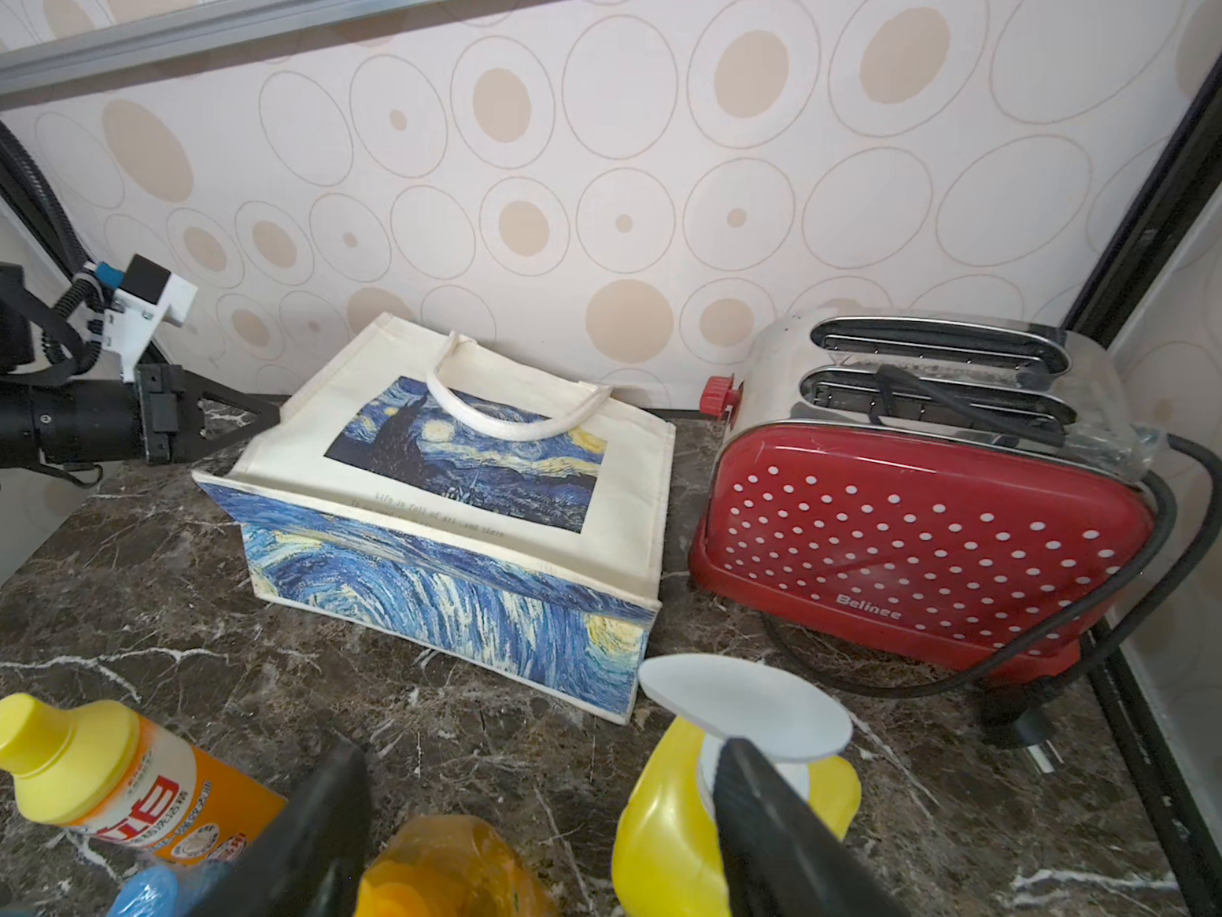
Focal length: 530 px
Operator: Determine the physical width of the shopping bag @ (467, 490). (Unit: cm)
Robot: 35.3 cm
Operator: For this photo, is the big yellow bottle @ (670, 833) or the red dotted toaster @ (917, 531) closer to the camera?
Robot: The big yellow bottle
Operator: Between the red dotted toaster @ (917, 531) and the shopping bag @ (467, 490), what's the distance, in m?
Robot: 0.321 m
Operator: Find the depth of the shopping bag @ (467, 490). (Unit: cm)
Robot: 44.3 cm
